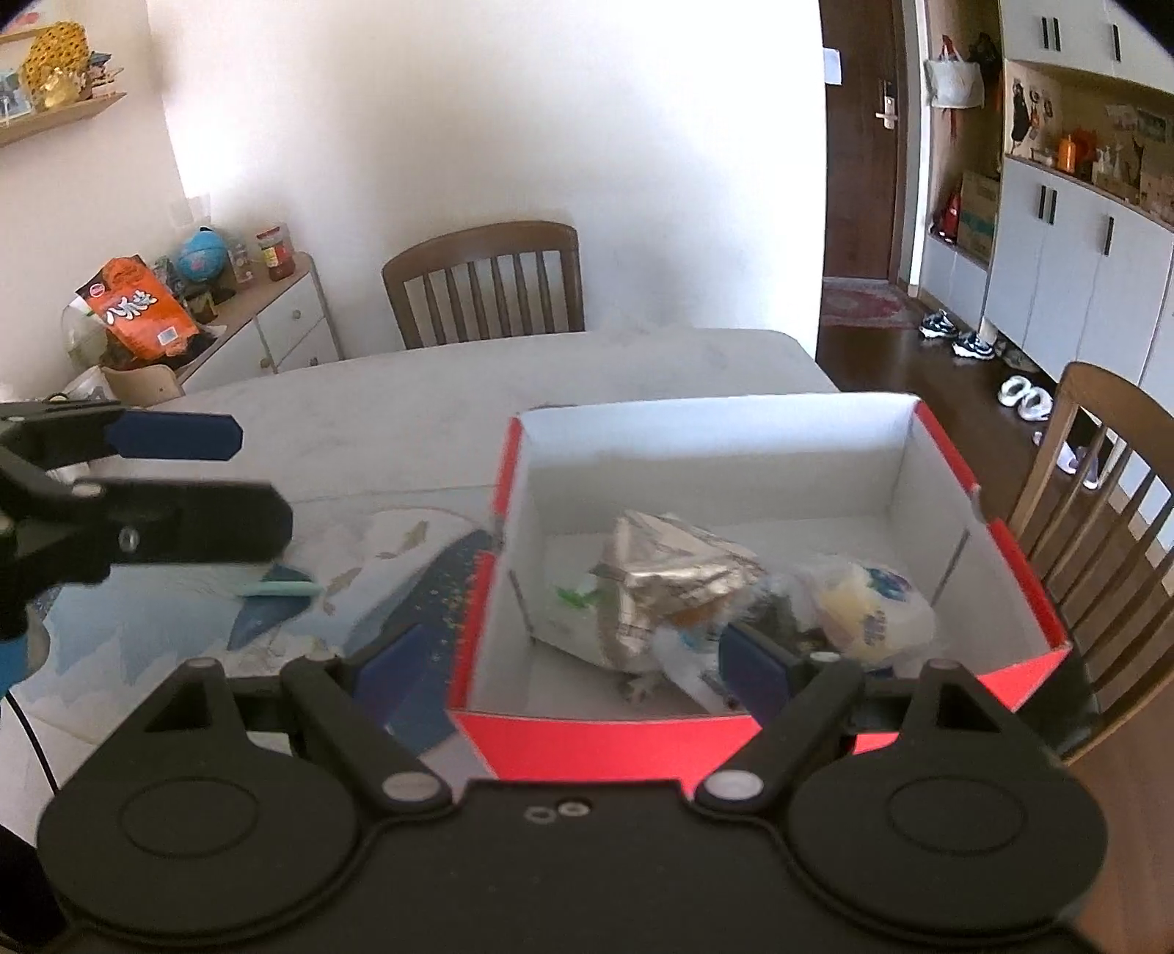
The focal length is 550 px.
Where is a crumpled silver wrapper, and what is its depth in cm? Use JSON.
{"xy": [660, 573], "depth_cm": 27.0}
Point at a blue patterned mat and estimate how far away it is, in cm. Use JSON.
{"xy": [243, 624], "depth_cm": 38.2}
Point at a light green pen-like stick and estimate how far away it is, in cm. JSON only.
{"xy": [279, 589], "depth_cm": 40.0}
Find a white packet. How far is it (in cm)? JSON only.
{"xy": [573, 624], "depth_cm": 30.2}
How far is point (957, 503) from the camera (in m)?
0.270
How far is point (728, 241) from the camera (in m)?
1.169
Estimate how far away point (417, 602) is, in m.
0.385
